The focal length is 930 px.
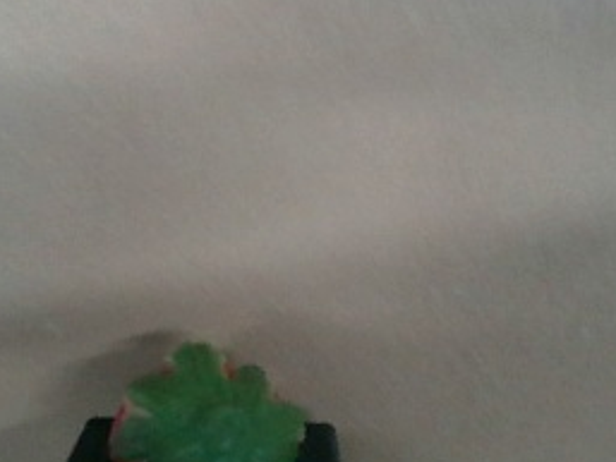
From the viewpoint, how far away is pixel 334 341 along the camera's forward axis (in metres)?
0.162

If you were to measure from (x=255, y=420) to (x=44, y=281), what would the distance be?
4.3 centimetres

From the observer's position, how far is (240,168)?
153mm

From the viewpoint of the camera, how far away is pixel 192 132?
15.1 centimetres

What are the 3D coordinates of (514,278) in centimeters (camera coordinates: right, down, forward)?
(3.5, 0.8, 16.1)

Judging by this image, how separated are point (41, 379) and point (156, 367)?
0.020 metres

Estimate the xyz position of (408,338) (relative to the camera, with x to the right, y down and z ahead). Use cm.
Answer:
(1.7, 1.8, 16.3)

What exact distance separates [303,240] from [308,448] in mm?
34

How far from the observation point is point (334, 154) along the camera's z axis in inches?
6.04

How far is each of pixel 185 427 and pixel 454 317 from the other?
5.0 cm

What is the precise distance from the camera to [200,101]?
15.0 cm

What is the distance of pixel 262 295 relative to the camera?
15.9 centimetres

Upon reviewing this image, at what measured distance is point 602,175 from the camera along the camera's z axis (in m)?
0.157

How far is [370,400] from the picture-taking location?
0.543 feet

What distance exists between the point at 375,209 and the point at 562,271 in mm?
34

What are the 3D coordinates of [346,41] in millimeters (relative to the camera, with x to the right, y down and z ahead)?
(6, -31, 149)

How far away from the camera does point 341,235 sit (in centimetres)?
15.7
